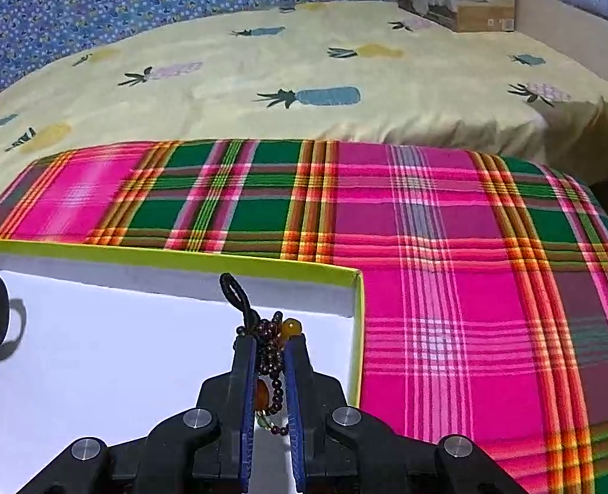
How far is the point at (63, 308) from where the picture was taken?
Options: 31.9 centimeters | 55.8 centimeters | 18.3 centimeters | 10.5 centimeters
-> 18.3 centimeters
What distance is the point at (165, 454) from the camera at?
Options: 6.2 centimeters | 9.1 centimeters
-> 6.2 centimeters
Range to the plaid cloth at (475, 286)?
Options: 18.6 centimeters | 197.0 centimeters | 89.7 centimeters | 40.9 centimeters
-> 18.6 centimeters
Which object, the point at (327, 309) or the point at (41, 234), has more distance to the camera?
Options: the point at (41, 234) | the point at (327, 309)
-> the point at (41, 234)
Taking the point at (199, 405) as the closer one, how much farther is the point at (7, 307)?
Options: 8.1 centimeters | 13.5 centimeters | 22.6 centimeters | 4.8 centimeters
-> 8.1 centimeters
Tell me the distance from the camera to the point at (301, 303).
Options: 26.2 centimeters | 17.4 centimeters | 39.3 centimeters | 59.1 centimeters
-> 17.4 centimeters
